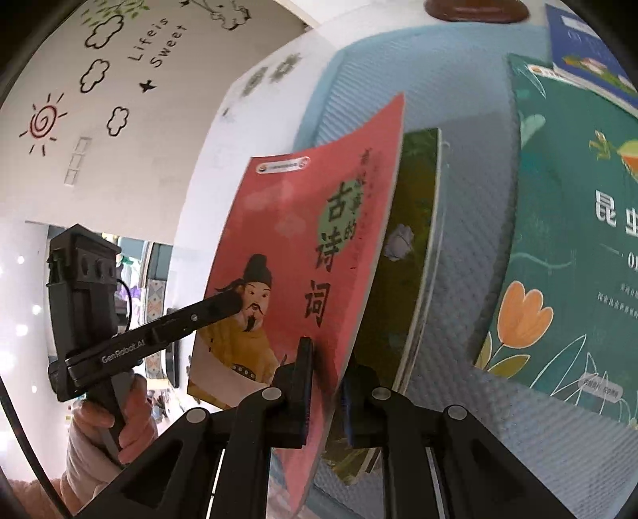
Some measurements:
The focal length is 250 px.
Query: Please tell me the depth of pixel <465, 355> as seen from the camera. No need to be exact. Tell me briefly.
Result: Close to 10 cm.
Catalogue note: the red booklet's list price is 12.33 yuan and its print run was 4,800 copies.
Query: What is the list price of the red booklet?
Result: The red booklet's list price is 12.33 yuan.
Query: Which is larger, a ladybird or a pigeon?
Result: A pigeon is larger than a ladybird.
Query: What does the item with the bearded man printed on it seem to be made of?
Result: Paper or thin card
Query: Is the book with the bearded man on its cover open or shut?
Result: It looks shut, with its front cover showing.
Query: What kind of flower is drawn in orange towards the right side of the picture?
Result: Tulip
